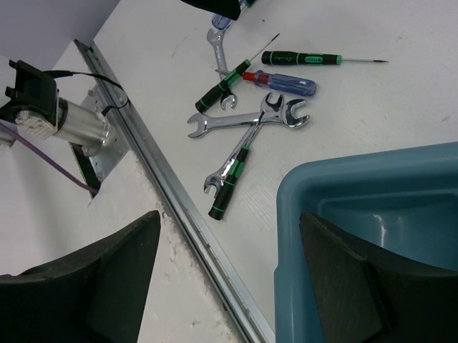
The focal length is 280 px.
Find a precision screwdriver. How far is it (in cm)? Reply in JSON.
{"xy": [213, 94], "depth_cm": 38.9}
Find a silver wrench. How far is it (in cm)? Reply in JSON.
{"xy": [215, 180], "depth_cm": 36.9}
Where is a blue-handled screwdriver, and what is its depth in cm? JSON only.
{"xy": [298, 86], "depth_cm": 32.3}
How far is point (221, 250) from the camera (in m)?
0.348
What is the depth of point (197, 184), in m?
0.389
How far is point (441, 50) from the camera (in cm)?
27.1
